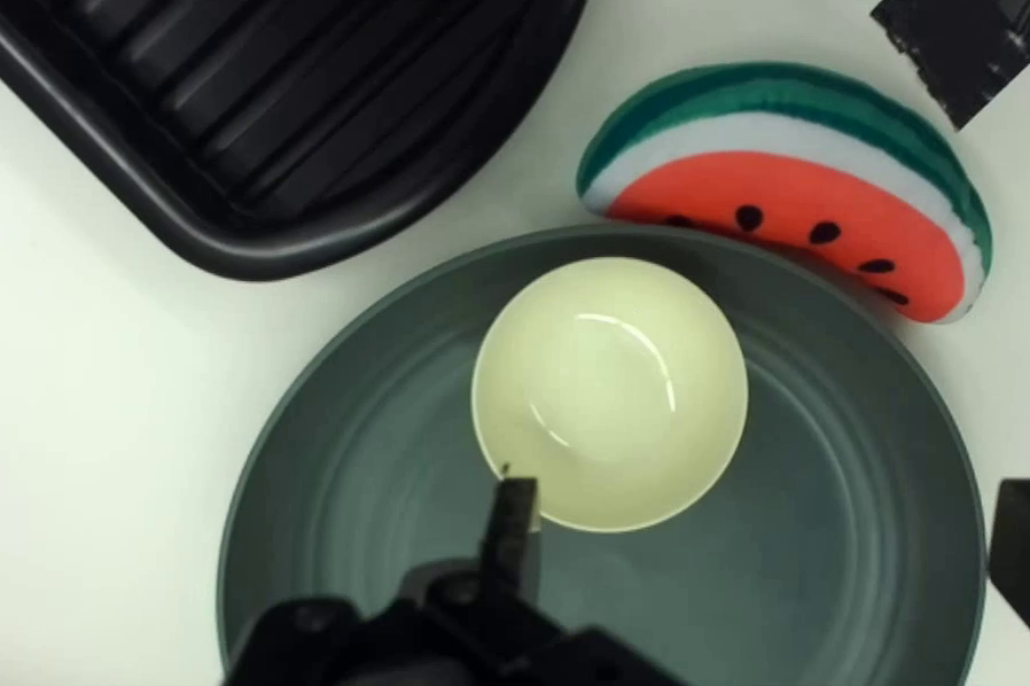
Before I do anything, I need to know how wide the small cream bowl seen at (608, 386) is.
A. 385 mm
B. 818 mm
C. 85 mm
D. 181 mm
C
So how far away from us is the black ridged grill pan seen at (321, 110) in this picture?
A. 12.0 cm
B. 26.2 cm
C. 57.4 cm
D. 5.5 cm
B
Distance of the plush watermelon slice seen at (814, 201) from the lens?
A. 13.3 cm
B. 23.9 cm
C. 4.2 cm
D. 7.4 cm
B
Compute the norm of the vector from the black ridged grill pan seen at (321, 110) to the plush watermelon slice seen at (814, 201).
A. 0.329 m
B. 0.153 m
B
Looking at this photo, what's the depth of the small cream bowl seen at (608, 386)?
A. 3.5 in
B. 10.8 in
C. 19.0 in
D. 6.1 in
B
